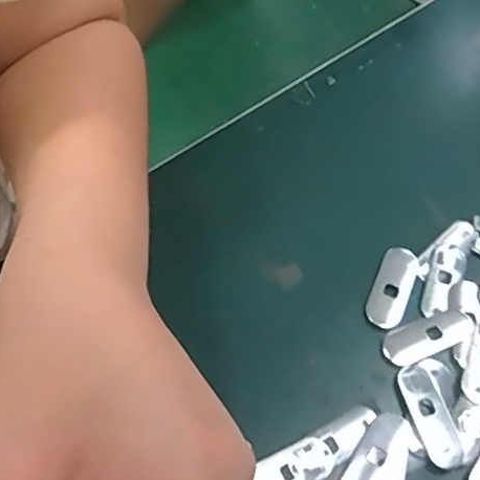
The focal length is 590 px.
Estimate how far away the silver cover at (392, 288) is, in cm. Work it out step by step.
Edge pixels: (406, 249), (378, 327)
Actual span ≈ 4.5 cm
Apparent span = √((406 - 378)² + (327 - 249)²) = 83 px
Depth = focal length · actual span / apparent span = 590 · 4.5 / 83 = 32.0 cm
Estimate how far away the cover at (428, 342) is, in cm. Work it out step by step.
Edge pixels: (383, 355), (471, 318)
Actual span ≈ 5.0 cm
Apparent span = √((471 - 383)² + (355 - 318)²) = 95 px
Depth = focal length · actual span / apparent span = 590 · 5.0 / 95 = 31.1 cm
